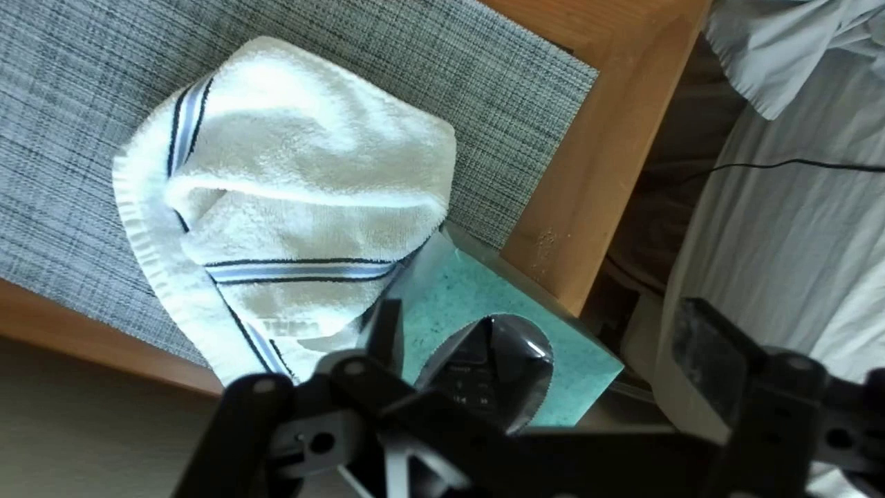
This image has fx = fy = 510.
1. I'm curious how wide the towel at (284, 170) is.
18.8 cm
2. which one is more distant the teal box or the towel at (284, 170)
The towel
